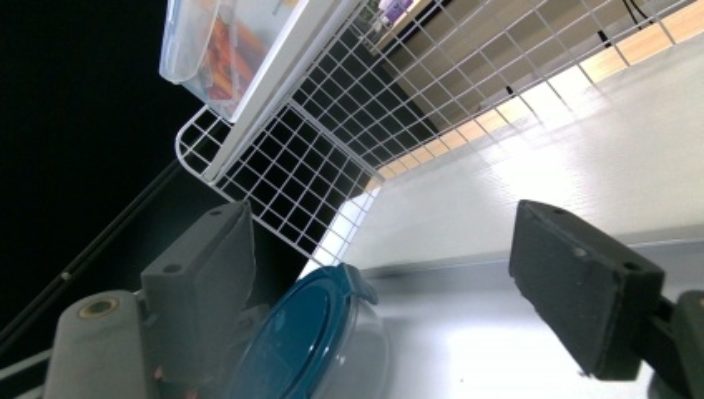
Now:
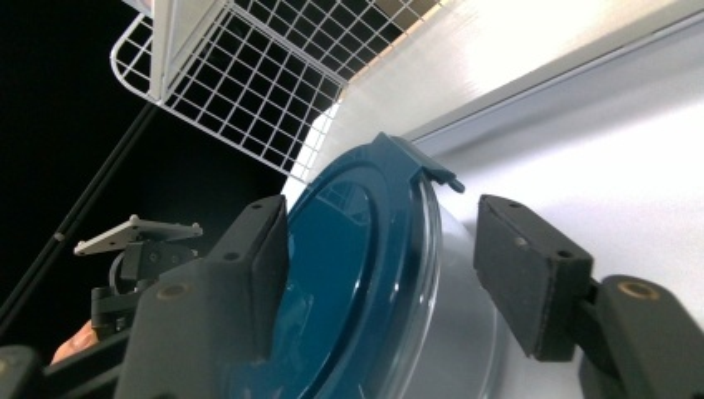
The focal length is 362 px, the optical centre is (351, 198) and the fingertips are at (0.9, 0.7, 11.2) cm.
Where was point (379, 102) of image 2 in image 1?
[420, 211]
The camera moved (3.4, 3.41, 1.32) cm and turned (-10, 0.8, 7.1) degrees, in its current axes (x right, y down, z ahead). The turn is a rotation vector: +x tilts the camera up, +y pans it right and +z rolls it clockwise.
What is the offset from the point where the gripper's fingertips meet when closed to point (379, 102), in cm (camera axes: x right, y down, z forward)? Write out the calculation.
In image 1: (420, 211)
Lens distortion: small
With the camera's turn undone = (420, 211) rotated by (10, -0.8, -7.1) degrees = (413, 139)
Parallax in y = 139 - 102 = 37 px
Pixels from centre = 139 - 198 = -59 px
Depth = (focal length * move down - pixels from centre * move ahead) / parallax = (362 * 3.41 - (-59) * 1.32) / 37 = (1234.42 - (-77.88)) / 37 = 1312.3 / 37 = 35.5 cm
Right of the camera = (x - centre x) * depth / focal length = (379 - 351) * 35.5 / 362 = 2.7 cm
Down from the camera = (y - centre y) * depth / focal length = (102 - 198) * 35.5 / 362 = -9.4 cm
Offset = (right, down, depth) - fingertips = (2.7, -9.4, 35.5) - (0.9, 0.7, 11.2) = (1.8, -10.1, 24.3) cm
Between the fingers? no
